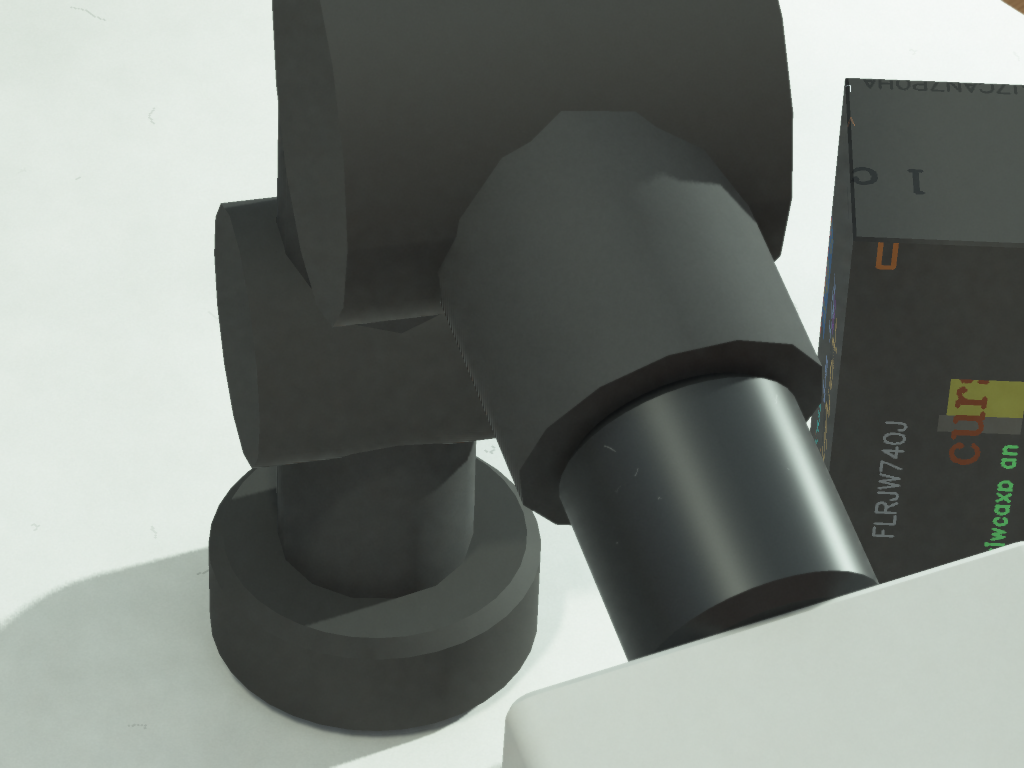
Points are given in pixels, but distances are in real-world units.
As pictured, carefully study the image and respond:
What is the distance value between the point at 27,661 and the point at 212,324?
15.1cm

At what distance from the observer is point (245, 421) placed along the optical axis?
1143 mm

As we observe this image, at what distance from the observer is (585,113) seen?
0.712 meters

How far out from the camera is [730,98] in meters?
0.717

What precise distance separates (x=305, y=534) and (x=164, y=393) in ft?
0.436

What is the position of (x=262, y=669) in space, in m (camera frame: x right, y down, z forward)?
(-0.067, 0.077, 1.182)

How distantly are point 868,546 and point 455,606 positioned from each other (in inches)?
5.22

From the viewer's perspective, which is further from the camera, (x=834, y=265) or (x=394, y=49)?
(x=834, y=265)

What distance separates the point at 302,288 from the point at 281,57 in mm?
352

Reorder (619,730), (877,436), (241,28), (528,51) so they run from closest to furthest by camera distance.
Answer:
(619,730)
(528,51)
(877,436)
(241,28)

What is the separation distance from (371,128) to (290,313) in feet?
1.327

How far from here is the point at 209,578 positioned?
120.2cm

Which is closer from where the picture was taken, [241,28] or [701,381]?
[701,381]

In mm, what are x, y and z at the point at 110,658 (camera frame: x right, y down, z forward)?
(-110, 75, 1206)

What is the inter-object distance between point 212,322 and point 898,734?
66.8 centimetres

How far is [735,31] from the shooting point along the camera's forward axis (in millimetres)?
716

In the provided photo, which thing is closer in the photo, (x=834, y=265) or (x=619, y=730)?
(x=619, y=730)

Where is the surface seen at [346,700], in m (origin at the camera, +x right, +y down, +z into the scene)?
(-0.044, 0.085, 1.175)

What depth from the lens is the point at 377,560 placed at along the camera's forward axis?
116.7 cm

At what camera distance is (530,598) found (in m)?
1.191

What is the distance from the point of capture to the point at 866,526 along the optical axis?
1.090 metres

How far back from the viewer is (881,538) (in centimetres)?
109.3

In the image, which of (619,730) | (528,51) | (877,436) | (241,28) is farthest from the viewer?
(241,28)
